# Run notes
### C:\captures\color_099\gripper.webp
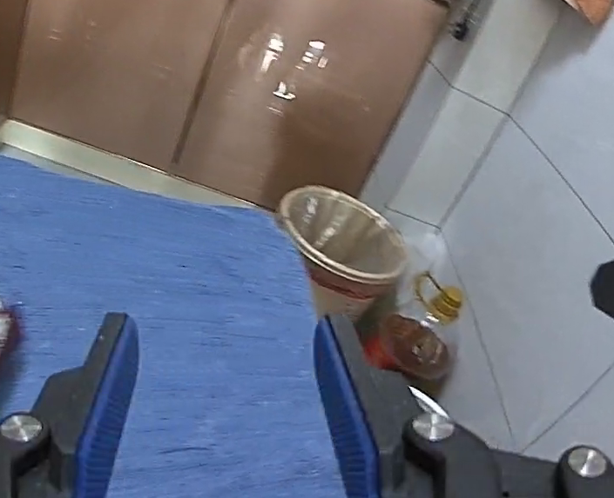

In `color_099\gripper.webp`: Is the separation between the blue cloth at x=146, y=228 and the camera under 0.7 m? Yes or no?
yes
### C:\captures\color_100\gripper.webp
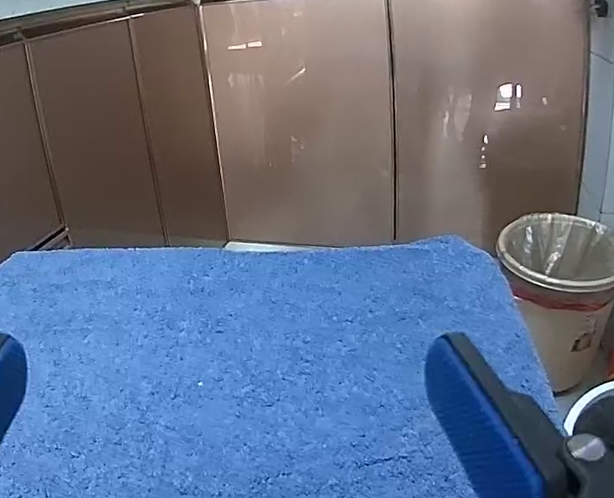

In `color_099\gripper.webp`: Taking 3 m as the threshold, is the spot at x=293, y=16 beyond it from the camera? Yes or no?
no
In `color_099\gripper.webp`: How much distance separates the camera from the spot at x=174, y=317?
0.421 m
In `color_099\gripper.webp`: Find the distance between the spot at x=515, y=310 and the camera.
0.826 m
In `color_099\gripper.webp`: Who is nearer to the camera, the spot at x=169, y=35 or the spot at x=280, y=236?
the spot at x=280, y=236
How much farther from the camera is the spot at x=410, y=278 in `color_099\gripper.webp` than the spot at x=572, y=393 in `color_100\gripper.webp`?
0.156 m
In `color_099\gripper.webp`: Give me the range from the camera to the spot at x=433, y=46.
1.097 m
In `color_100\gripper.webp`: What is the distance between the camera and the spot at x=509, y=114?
1.091 m
